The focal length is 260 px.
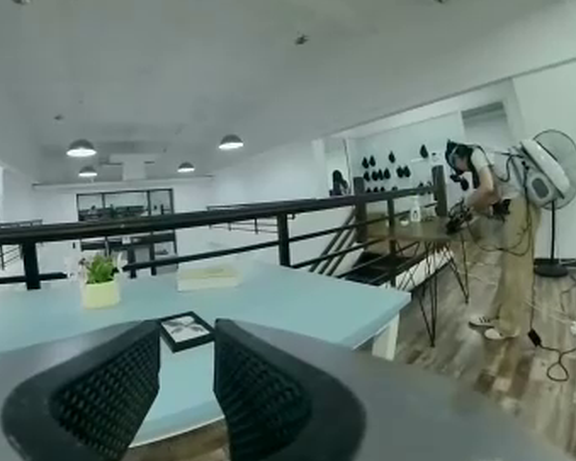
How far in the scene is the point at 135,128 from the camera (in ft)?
14.42

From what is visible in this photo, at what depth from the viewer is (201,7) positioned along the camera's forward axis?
2199mm

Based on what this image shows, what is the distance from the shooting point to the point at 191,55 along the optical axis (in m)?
2.94

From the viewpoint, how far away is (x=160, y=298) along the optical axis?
0.75m

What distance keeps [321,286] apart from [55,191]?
22.084ft

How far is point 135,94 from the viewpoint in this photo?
10.894 ft

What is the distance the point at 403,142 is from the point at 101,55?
5.63m

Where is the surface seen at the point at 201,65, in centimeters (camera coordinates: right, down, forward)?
(-114.1, -248.0, 323.0)

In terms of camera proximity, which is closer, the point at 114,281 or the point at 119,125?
the point at 114,281

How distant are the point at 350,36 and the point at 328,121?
140.6 cm

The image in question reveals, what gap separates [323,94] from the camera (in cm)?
414.0

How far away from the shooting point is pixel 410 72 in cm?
331.3

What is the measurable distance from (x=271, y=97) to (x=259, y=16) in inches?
83.03

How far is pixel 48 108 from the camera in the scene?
2.61 m

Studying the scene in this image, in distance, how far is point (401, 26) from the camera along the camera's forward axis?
313.1 cm

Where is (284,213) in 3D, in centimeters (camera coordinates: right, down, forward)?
(-1.8, -10.2, 160.0)

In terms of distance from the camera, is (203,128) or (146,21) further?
(203,128)

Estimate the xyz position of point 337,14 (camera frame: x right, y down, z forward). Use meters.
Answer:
(0.893, -2.789, 2.919)

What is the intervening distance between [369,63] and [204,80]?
8.565 ft

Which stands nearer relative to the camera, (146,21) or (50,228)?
(50,228)

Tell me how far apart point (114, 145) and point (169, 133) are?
137.2 centimetres

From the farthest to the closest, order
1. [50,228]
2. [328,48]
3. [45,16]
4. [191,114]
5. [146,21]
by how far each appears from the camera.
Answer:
[191,114]
[328,48]
[146,21]
[45,16]
[50,228]

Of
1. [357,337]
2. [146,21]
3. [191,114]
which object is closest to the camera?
[357,337]
